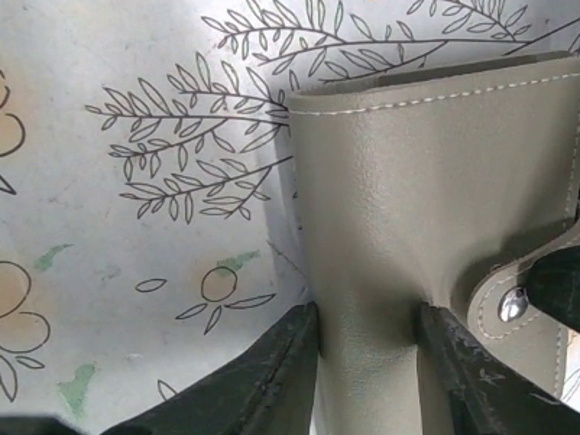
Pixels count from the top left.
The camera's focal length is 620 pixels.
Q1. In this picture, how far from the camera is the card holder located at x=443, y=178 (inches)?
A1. 5.3 inches.

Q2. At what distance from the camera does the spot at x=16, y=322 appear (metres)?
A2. 0.127 metres.

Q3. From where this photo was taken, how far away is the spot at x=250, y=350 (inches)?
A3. 4.3 inches.

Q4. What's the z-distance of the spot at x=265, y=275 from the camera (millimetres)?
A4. 145 millimetres.

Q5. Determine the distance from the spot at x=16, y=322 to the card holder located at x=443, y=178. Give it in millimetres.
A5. 91 millimetres.

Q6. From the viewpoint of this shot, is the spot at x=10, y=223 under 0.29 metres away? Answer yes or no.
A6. Yes.

